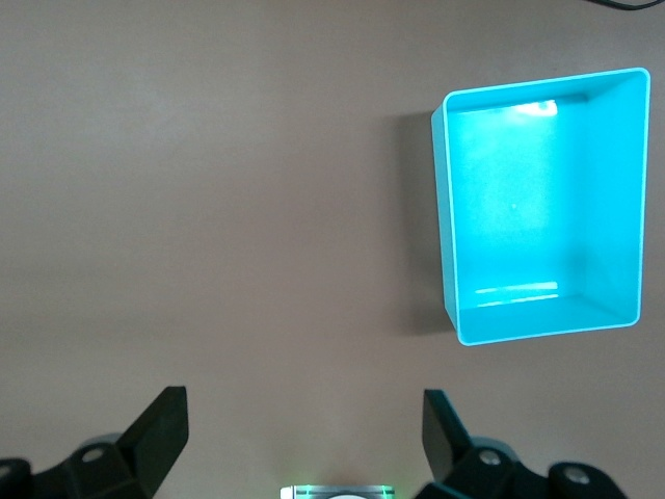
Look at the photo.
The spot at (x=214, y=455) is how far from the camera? The spot at (x=214, y=455) sits about 0.683 m away.
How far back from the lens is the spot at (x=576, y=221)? That's 0.597 m.
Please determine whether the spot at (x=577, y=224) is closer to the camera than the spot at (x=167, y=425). no
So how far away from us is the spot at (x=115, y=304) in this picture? 0.624 m.
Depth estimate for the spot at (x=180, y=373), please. Roughly 0.650 m.
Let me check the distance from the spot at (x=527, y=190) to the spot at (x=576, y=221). My estimate is 0.091 m.
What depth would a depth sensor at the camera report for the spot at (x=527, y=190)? Approximately 0.587 m.
